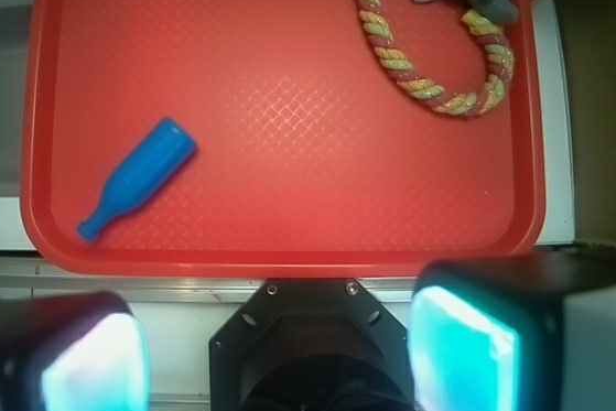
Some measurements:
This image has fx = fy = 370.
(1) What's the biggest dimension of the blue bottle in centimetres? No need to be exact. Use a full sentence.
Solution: At full length, the blue bottle measures close to 12 centimetres.
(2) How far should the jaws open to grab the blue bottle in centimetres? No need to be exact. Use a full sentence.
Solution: Width-wise, the blue bottle comes in at 3 centimetres.
